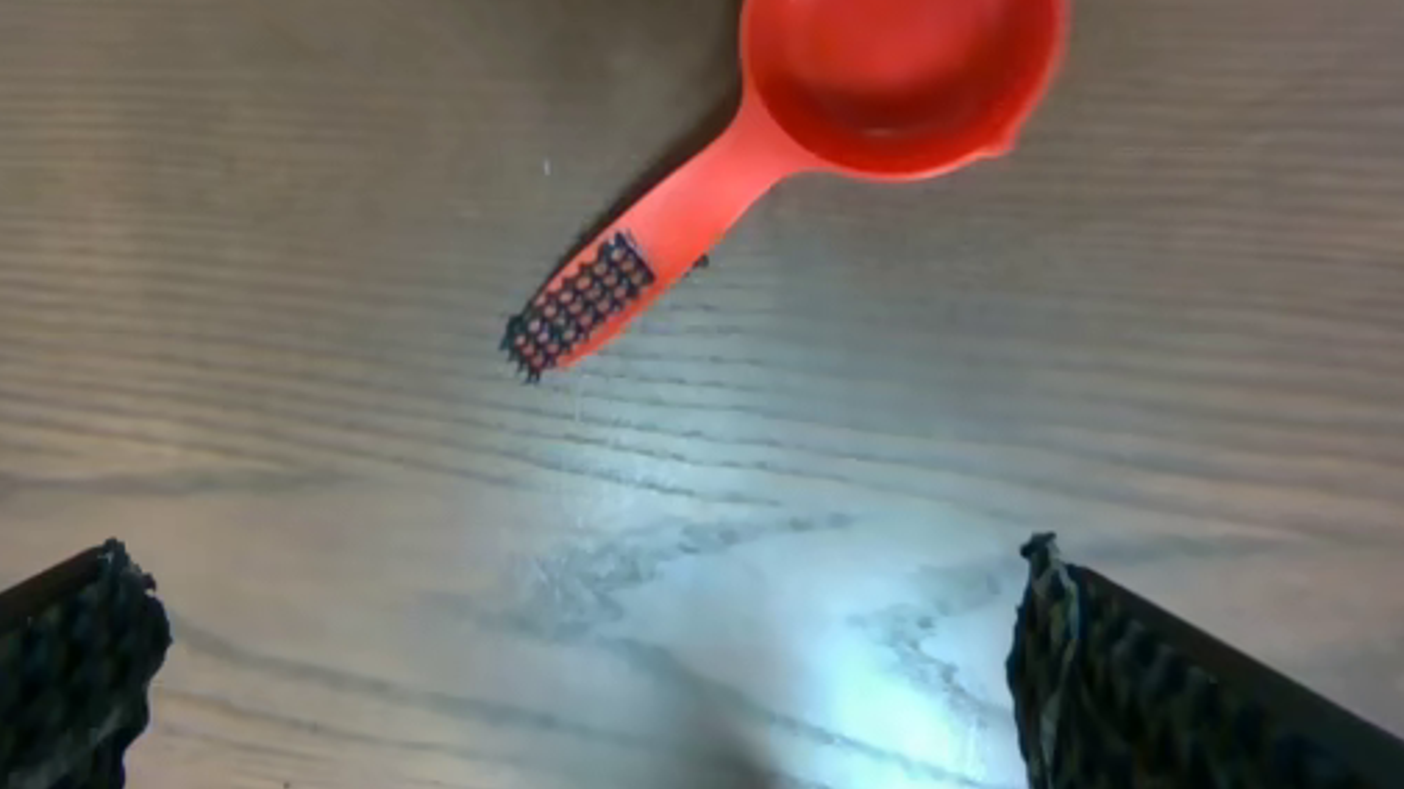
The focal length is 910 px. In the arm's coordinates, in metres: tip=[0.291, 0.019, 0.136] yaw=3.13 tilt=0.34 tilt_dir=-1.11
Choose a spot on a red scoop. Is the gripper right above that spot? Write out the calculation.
Red scoop: pixel (904, 12)
Spot straight below the gripper: (680, 340)
Error right in the image ≈ 0.050 m
Error up in the image ≈ 0.081 m
Image right, in the arm's axes = (cos(yaw), sin(yaw)) = (cos(3.13), sin(3.13)) = (-1.000, 0.012)
Image up, in the arm's axes = (-sin(yaw), cos(yaw)) = (-0.012, -1.000)
Move = error right × image right + error up × image up = 0.050 × (-1.000, 0.012) + 0.081 × (-0.012, -1.000) = (-0.051, -0.080) m
Goal = tip + move = (0.291, 0.019) + (-0.051, -0.080) = (0.240, -0.061) m
Length of the move = √((-0.051)² + (-0.080)²) = 0.095 m
Lined up (within 0.02 m)? 0.095 ≥ 0.02, so no
